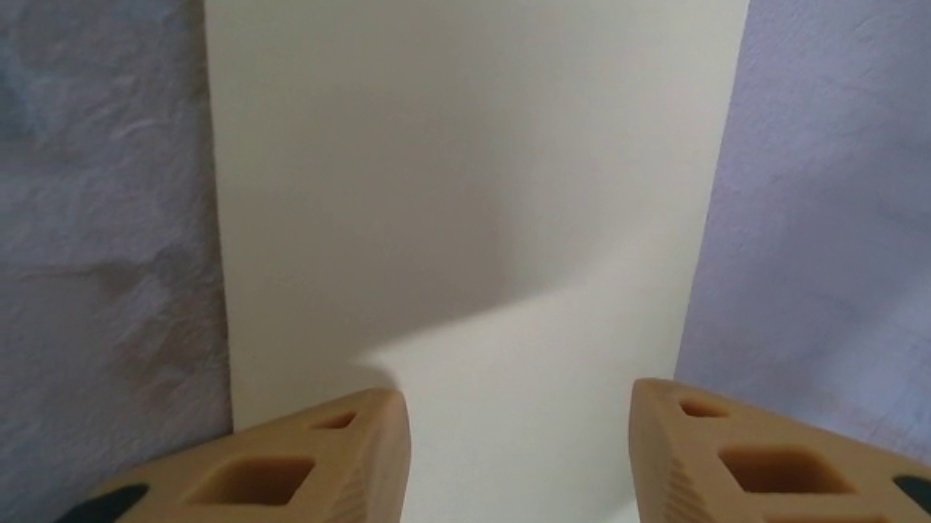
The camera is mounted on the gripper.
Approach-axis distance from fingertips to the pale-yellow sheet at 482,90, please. Estimated 0.012 m.
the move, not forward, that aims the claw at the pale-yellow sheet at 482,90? You'd go 0.004 m to the left and 0.046 m up.
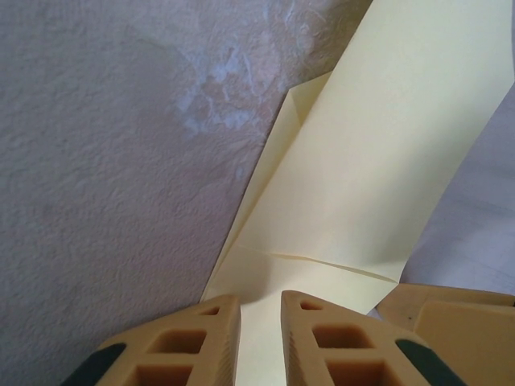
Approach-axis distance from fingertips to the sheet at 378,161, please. Estimated 0.039 m.
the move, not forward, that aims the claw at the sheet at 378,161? You'd go 0.044 m to the right and 0.031 m up.
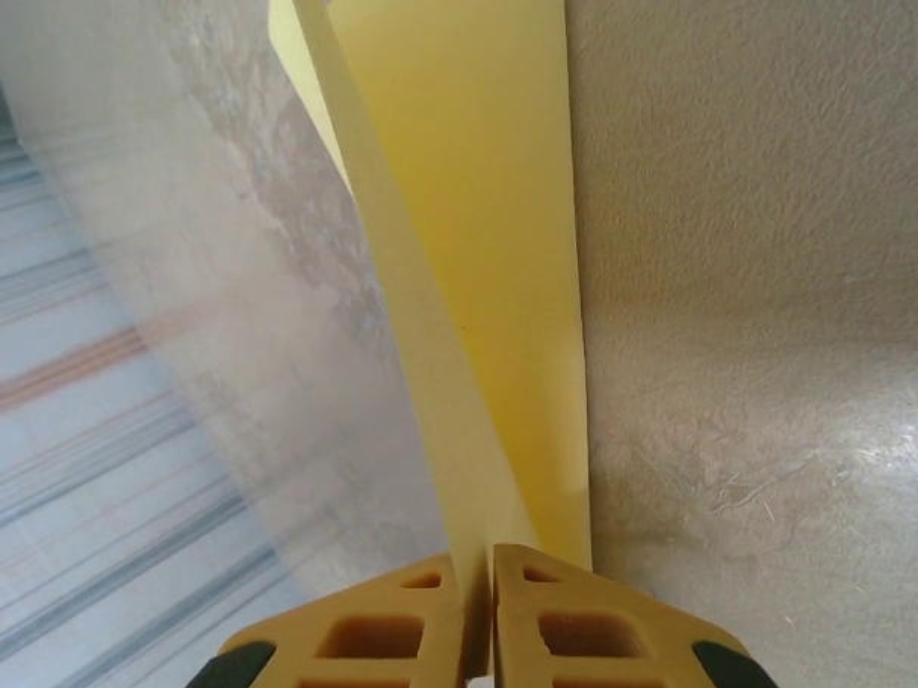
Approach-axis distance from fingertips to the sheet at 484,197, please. Estimated 0.060 m.
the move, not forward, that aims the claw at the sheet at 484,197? You'd go 0.001 m to the left and 0.046 m up.
